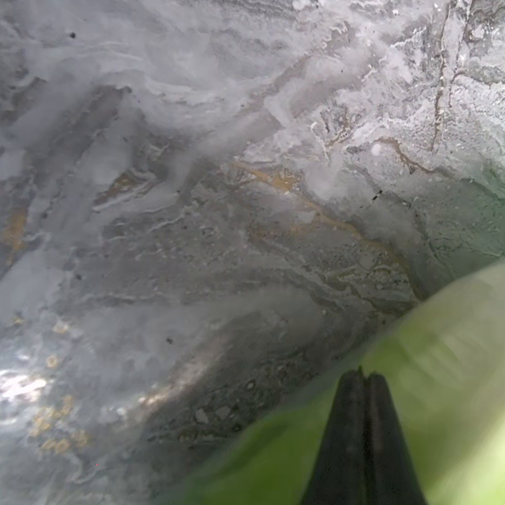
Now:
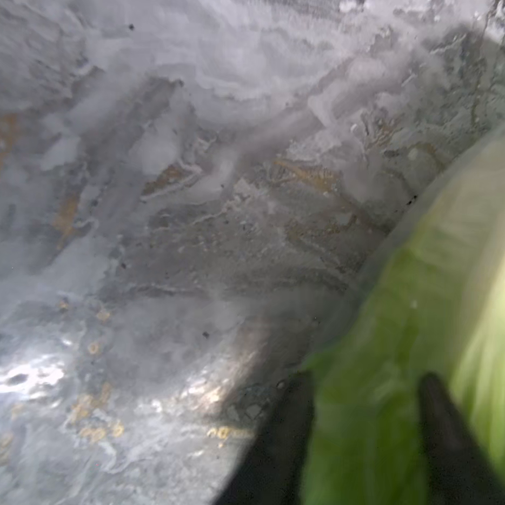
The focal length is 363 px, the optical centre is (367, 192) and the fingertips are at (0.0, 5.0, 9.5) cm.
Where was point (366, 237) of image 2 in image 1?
[331, 234]
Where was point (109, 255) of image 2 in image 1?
[63, 267]
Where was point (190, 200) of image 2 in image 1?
[145, 207]
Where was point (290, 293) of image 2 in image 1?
[255, 294]
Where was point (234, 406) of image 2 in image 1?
[202, 409]
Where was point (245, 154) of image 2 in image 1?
[200, 158]
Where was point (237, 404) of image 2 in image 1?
[205, 407]
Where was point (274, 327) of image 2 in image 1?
[240, 329]
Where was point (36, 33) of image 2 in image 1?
out of view
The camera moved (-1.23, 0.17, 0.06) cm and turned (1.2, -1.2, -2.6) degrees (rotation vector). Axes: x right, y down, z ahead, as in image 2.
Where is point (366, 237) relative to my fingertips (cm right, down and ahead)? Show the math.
Match in image 1: (331, 234)
Lens distortion: small
Without the rotation = (331, 234) rotated by (-1.2, 1.2, 2.6) degrees = (337, 240)
Shift in x = 337 - 366 = -29 px
Pixels from centre = 337 - 367 = -30 px
Depth = (focal length * move right - pixels from centre * move ahead) / shift = (363 * (-1.23) - (-30) * 0.06) / (-29) = (-446.49 - (-1.8)) / (-29) = -444.69 / (-29) = 15.3 cm
Right of the camera = (x - centre x) * depth / focal length = (366 - 367) * 15.3 / 363 = 0.0 cm
Down from the camera = (y - centre y) * depth / focal length = (237 - 192) * 15.3 / 363 = 1.9 cm
From the fingertips = (right, down, depth) - fingertips = (0.0, 1.9, 15.3) - (0.0, 5.0, 9.5) = (0.0, -3.1, 5.8) cm
Would the fingertips close on that exact spot? no
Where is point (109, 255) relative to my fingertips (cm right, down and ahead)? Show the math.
Match in image 1: (63, 267)
Lens distortion: small
Without the rotation = (63, 267) rotated by (-1.2, 1.2, 2.6) degrees = (71, 260)
Shift in x = 71 - 109 = -38 px
Pixels from centre = 71 - 367 = -296 px
Depth = (focal length * move right - pixels from centre * move ahead) / shift = (363 * (-1.23) - (-296) * 0.06) / (-38) = (-446.49 - (-17.76)) / (-38) = -428.73 / (-38) = 11.3 cm
Right of the camera = (x - centre x) * depth / focal length = (109 - 367) * 11.3 / 363 = -8.0 cm
Down from the camera = (y - centre y) * depth / focal length = (255 - 192) * 11.3 / 363 = 2.0 cm
From the fingertips = (right, down, depth) - fingertips = (-8.0, 2.0, 11.3) - (0.0, 5.0, 9.5) = (-8.0, -3.0, 1.8) cm
Would the fingertips close on that exact spot? no
